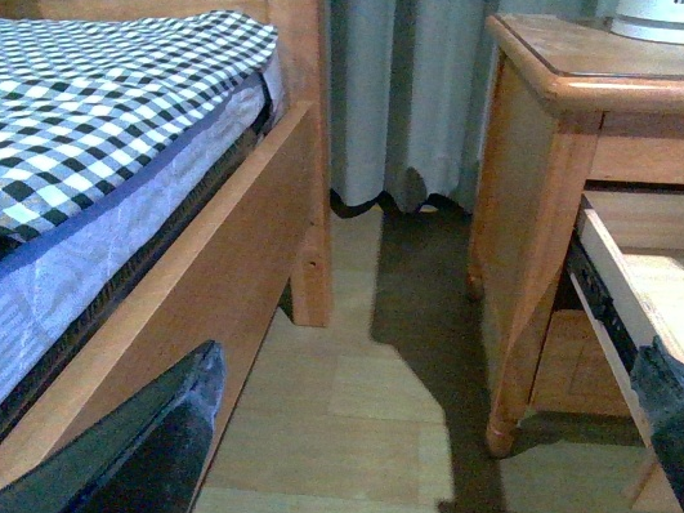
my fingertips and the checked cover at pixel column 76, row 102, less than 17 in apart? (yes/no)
yes
